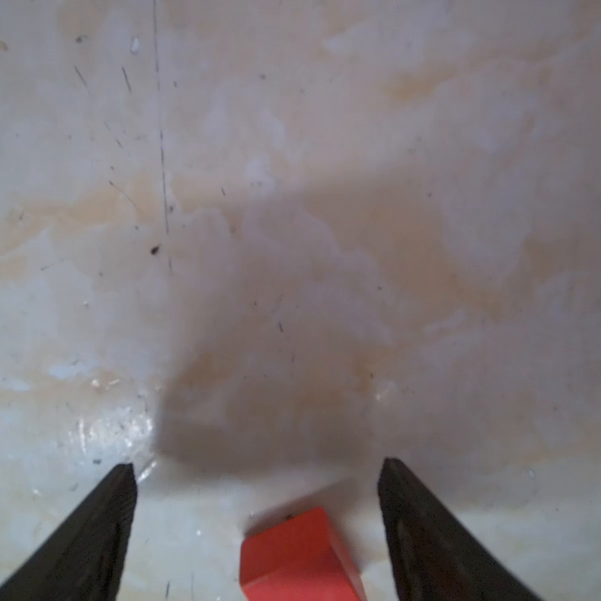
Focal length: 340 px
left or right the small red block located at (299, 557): Right
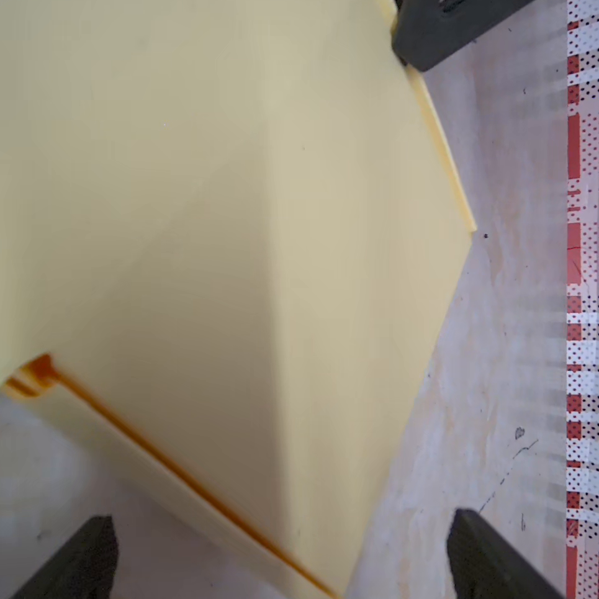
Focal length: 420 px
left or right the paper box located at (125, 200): Left
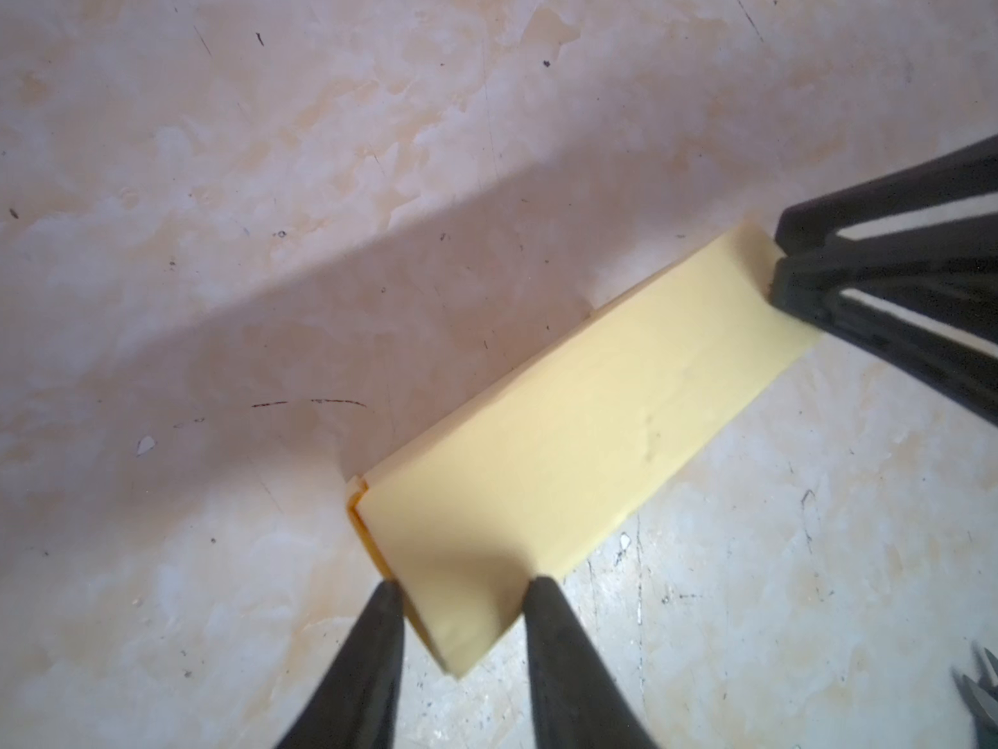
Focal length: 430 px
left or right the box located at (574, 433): Right
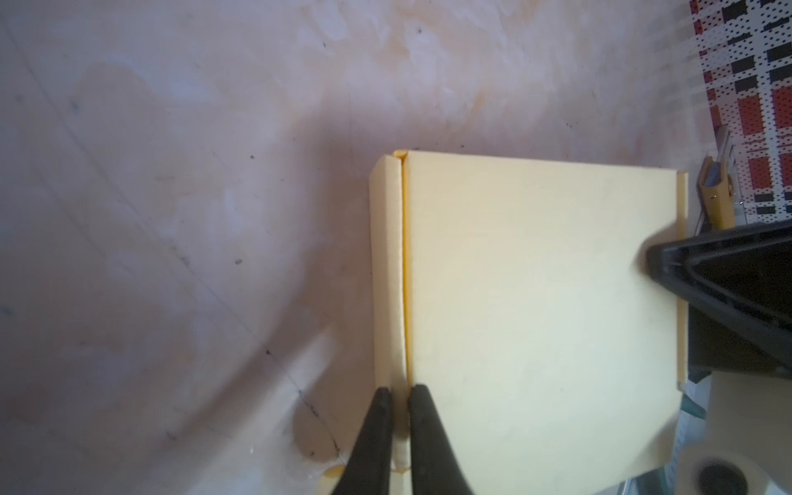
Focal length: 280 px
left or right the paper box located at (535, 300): Right
